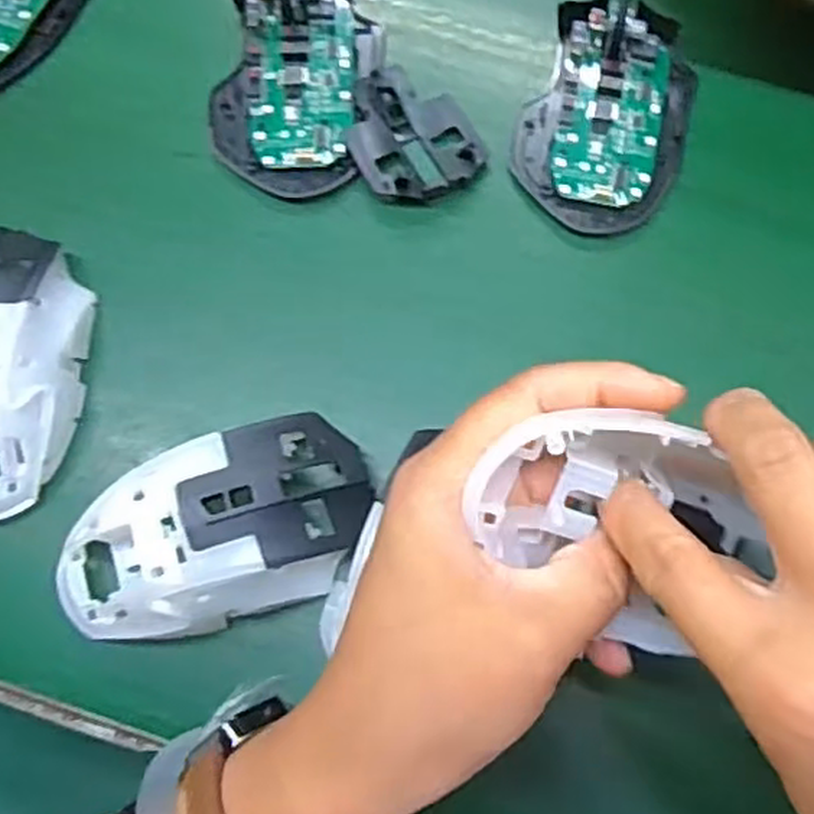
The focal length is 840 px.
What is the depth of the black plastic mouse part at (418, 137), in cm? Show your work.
Opposite edges: (393, 68), (393, 206)
Real size ≈ 6.1 cm
Size in pixels = 206 - 68 = 138 px
Depth = focal length * real size / size in pixels = 840 * 6.1 / 138 = 37.1 cm
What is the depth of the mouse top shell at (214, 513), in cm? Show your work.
Opposite edges: (54, 583), (373, 483)
Real size ≈ 12.1 cm
Size in pixels = sqrt((373 - 54)^2 + (583 - 483)^2) = 334 px
Depth = focal length * real size / size in pixels = 840 * 12.1 / 334 = 30.4 cm
